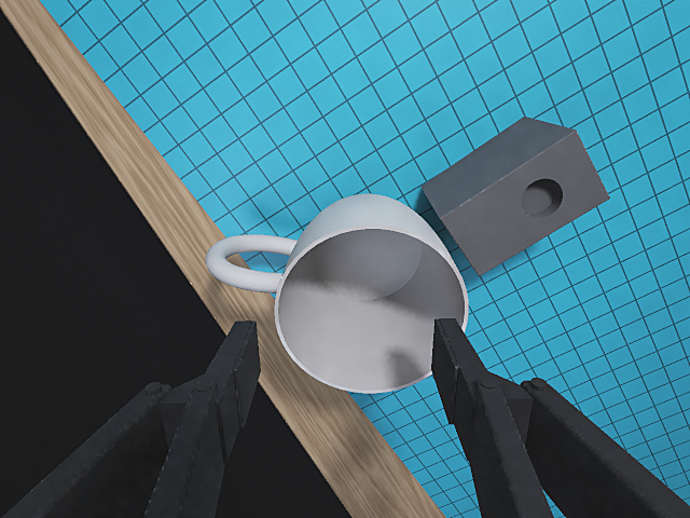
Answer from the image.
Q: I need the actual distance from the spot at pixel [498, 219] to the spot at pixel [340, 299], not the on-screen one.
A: Approximately 12 centimeters.
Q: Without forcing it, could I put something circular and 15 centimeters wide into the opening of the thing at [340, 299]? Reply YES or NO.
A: NO.
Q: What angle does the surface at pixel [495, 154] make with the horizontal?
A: Approximately 90°.
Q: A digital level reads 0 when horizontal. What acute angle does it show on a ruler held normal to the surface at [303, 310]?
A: Approximately 5°.
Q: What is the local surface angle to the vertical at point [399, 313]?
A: Approximately 10°.
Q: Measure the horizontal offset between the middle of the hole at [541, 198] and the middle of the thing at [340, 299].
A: Approximately 9 centimeters.
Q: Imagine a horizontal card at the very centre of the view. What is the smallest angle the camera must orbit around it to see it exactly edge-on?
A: Approximately 66°.
